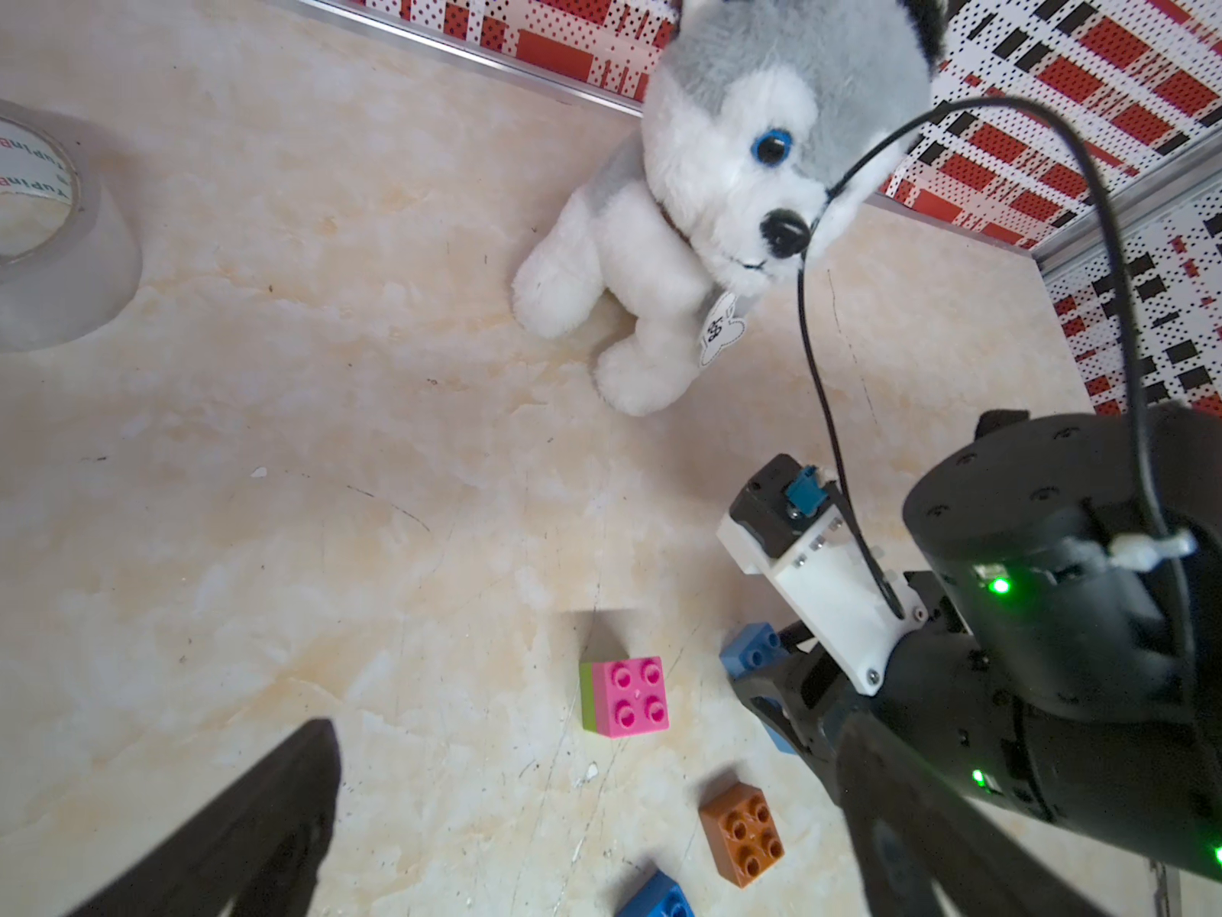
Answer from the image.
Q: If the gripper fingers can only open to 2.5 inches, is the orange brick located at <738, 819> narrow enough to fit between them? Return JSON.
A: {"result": true}
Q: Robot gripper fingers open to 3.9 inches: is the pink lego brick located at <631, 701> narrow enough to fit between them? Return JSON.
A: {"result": true}
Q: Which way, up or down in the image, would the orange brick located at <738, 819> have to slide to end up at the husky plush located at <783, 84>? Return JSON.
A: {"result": "up"}
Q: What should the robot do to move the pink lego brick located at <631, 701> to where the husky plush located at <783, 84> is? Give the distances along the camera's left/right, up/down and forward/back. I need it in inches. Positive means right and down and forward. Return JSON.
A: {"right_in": 2, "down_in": -9, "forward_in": -2}
